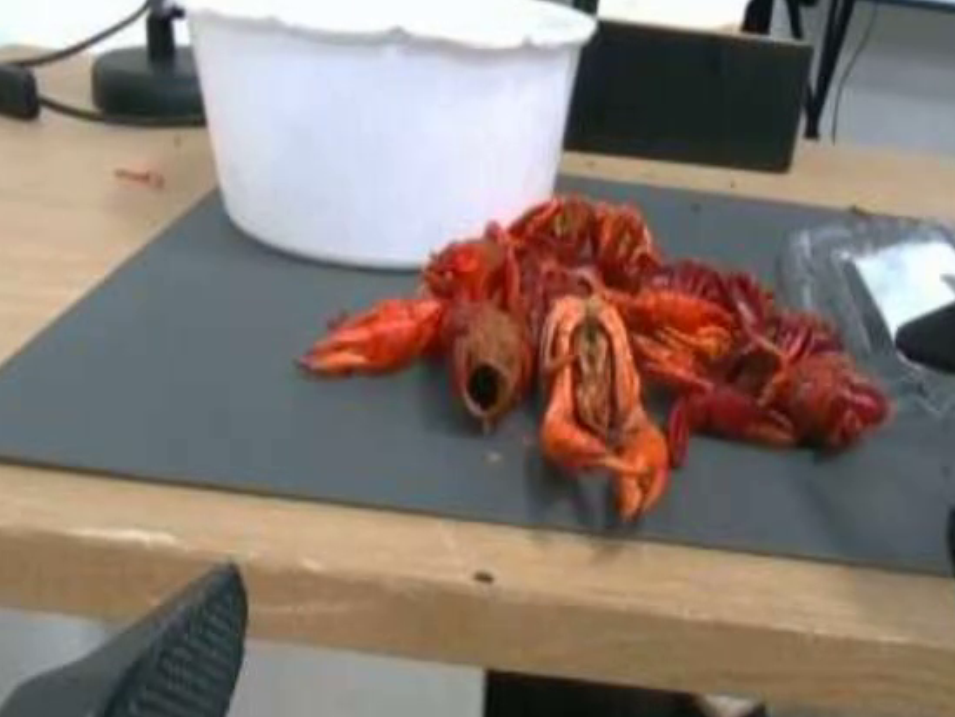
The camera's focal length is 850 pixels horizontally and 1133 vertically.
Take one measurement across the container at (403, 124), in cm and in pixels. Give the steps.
True span ~ 18.3 cm
Opposite edges: (204, 98), (561, 145)
Span in the image = sqrt((561 - 204)**2 + (145 - 98)**2) = 360 px
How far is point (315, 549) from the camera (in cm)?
25.7
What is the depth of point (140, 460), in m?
0.281
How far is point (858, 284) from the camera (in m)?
0.421
